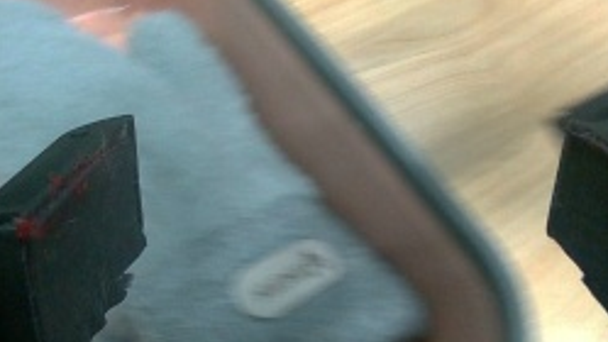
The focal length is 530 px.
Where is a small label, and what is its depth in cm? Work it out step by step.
Location: (291, 274)
Edges: (273, 255), (302, 303)
Size in pixels = √((302 − 273)² + (303 − 255)²) = 56 px
Actual size ≈ 1.7 cm
Distance = focal length × actual size / size in pixels = 530 × 1.7 / 56 = 16.1 cm
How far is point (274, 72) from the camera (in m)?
0.211
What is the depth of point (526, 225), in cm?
26.0
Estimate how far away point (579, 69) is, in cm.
32.9
